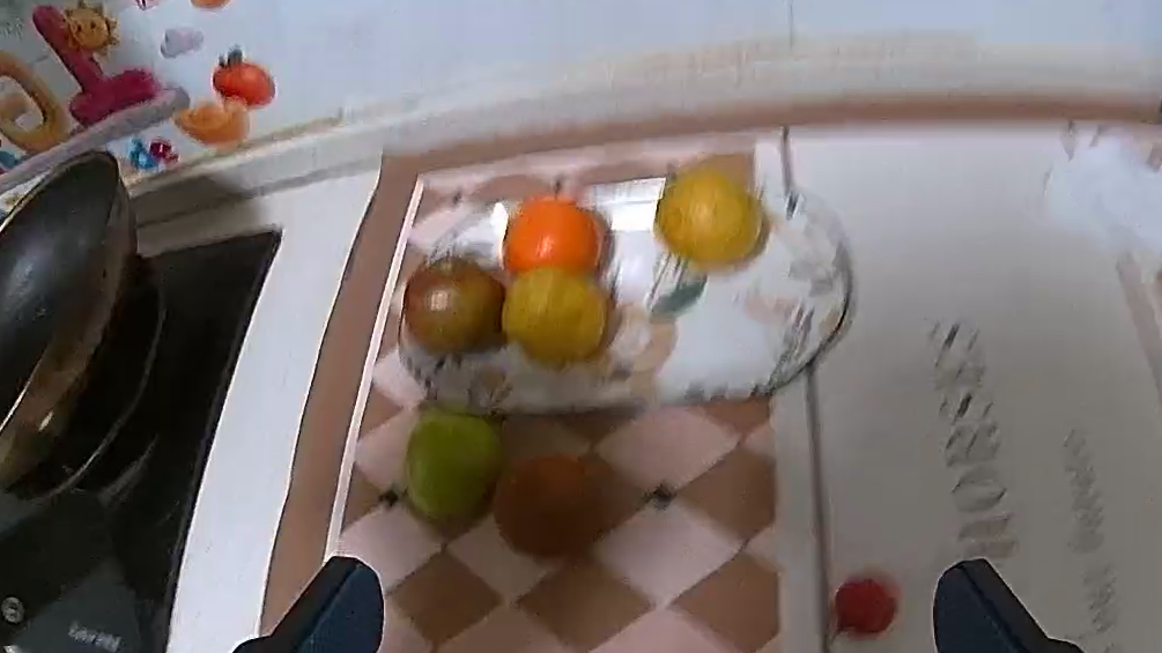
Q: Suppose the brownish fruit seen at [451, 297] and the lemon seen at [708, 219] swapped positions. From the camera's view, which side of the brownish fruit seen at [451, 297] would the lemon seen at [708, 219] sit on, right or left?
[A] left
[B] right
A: [A] left
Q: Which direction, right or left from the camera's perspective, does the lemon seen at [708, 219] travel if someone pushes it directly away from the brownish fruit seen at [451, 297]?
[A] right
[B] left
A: [A] right
